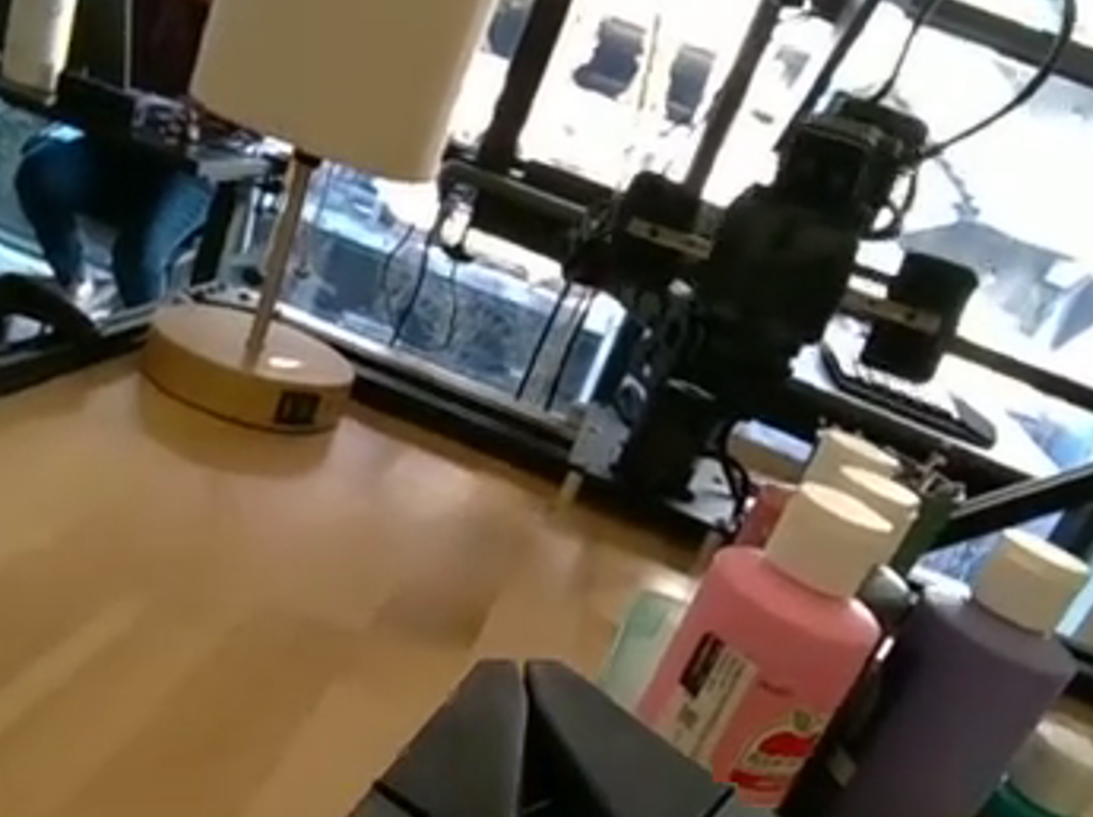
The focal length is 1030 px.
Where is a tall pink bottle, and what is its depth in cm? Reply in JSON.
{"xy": [777, 638], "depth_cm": 27.3}
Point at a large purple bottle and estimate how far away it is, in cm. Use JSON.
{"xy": [983, 669], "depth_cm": 30.7}
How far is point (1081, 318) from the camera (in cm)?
330.3
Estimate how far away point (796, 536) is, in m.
0.28
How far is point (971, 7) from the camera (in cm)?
310.0
